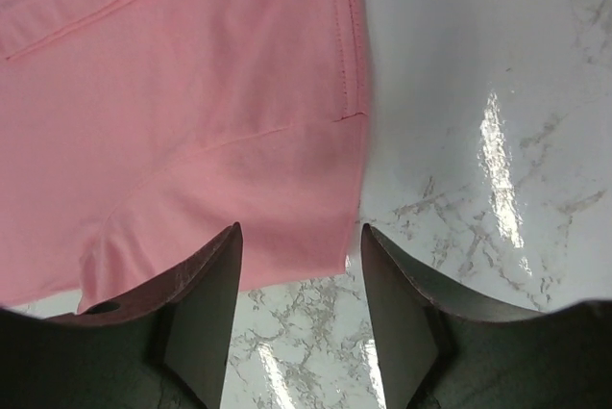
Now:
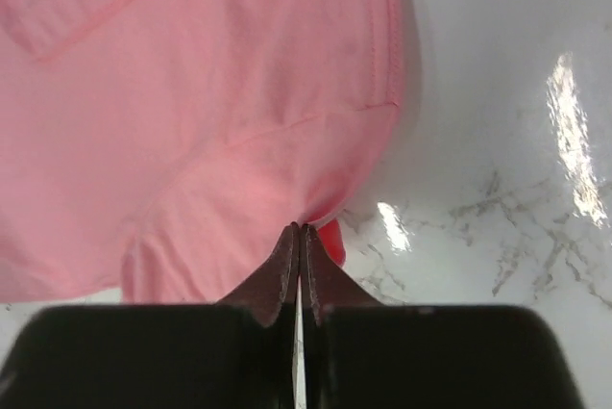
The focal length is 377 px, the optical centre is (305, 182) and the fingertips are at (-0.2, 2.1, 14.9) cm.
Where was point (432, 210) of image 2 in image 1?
[380, 209]
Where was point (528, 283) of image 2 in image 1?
[455, 270]
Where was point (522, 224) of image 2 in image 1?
[450, 221]
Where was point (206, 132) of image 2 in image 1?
[181, 136]
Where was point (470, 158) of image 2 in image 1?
[411, 166]
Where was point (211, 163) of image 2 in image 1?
[185, 165]
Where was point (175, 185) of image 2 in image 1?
[145, 185]
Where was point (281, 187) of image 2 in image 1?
[251, 189]
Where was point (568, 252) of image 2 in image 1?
[484, 243]
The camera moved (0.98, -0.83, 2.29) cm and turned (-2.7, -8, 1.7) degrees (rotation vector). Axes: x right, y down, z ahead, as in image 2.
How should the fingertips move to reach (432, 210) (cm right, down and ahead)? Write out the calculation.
In image 1: (380, 209)
Lens distortion: small
Corrected for the turn = (380, 209) rotated by (2.7, 8, -1.7) degrees = (437, 189)
Disparity in y = 189 − 210 = -21 px
Pixels from centre = 189 − 182 = 7 px
Depth = (focal length × move down − pixels from centre × move ahead) / disparity = (377 × (-0.83) − 7 × 2.29) / (-21) = (-312.91 − 16.03) / (-21) = -328.94 / (-21) = 15.7 cm
Right of the camera = (x − centre x) × depth / focal length = (432 − 305) × 15.7 / 377 = 5.3 cm
Down from the camera = (y − centre y) × depth / focal length = (210 − 182) × 15.7 / 377 = 1.2 cm
From the fingertips = (right, down, depth) − fingertips = (5.3, 1.2, 15.7) − (-0.2, 2.1, 14.9) = (5.5, -0.9, 0.8) cm
Is that point where the fingertips would close? no
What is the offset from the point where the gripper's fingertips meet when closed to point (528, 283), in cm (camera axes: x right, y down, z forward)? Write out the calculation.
In image 1: (455, 270)
Lens distortion: small
Corrected for the turn = (455, 270) rotated by (2.7, 8, -1.7) degrees = (521, 251)
Disparity in y = 251 − 283 = -32 px
Pixels from centre = 251 − 182 = 69 px
Depth = (focal length × move down − pixels from centre × move ahead) / disparity = (377 × (-0.83) − 69 × 2.29) / (-32) = (-312.91 − 158.01) / (-32) = -470.92 / (-32) = 14.7 cm
Right of the camera = (x − centre x) × depth / focal length = (528 − 305) × 14.7 / 377 = 8.7 cm
Down from the camera = (y − centre y) × depth / focal length = (283 − 182) × 14.7 / 377 = 3.9 cm
From the fingertips = (right, down, depth) − fingertips = (8.7, 3.9, 14.7) − (-0.2, 2.1, 14.9) = (8.9, 1.8, -0.2) cm
Is that point where the fingertips would close? no
